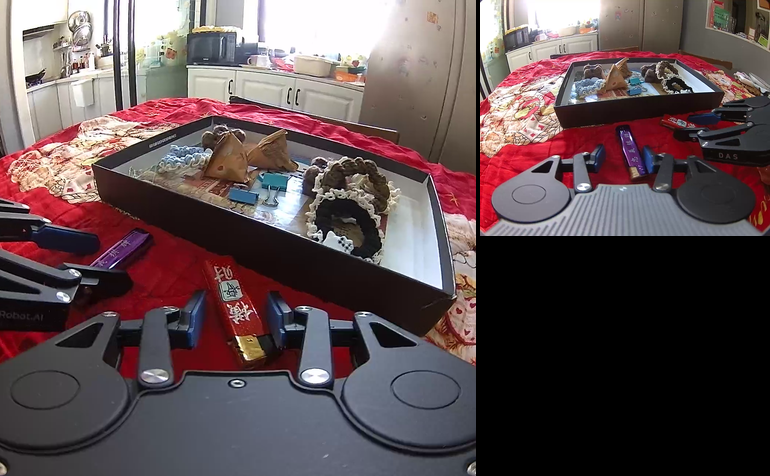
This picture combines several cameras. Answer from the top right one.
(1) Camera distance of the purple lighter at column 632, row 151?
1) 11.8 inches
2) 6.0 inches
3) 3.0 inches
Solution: 2
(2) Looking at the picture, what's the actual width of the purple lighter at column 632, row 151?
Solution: 0.7 inches
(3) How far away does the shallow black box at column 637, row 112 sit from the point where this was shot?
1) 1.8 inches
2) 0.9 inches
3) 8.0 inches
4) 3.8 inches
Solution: 3
